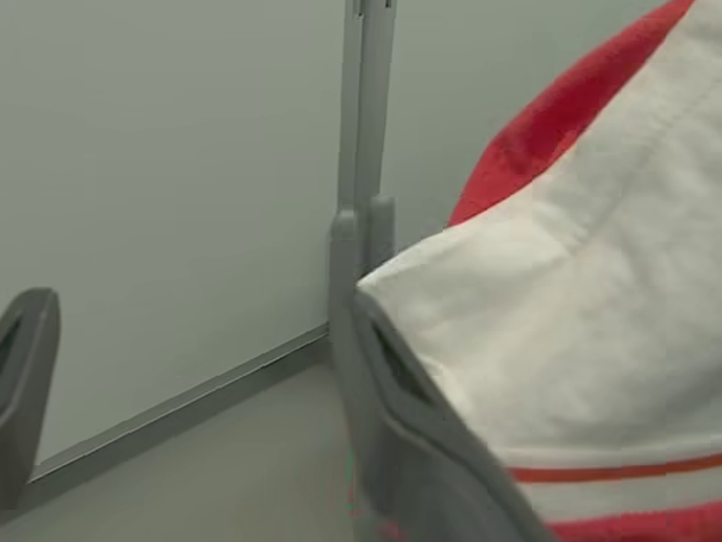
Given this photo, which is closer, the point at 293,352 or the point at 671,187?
the point at 671,187

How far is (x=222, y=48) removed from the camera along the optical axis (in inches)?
25.16

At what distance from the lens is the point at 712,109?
0.596 ft

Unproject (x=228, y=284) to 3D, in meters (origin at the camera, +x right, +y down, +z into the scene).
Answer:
(-0.147, 0.014, 0.764)

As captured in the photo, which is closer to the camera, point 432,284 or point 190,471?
point 432,284

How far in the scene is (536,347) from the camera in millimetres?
188

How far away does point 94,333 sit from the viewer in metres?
0.649

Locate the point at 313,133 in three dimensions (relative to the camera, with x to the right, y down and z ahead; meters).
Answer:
(-0.052, -0.154, 0.772)

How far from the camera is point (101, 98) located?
22.08 inches

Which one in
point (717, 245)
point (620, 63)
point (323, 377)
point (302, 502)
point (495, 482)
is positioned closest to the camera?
point (495, 482)

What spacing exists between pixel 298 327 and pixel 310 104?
0.948 ft

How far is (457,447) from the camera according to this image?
8.2cm

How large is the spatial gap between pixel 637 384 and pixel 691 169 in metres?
0.053

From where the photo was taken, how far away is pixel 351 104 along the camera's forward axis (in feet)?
2.624

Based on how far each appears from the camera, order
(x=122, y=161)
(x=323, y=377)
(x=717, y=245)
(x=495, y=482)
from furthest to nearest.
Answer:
(x=323, y=377)
(x=122, y=161)
(x=717, y=245)
(x=495, y=482)

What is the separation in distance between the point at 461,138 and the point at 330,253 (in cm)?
25.1

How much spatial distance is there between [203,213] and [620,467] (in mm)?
566

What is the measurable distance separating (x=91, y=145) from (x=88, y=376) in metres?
0.246

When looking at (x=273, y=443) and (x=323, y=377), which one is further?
(x=323, y=377)

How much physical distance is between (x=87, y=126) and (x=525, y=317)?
480mm

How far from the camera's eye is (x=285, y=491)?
759 mm

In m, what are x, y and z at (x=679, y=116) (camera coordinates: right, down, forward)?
(0.075, -0.037, 0.188)

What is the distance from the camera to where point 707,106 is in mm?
183
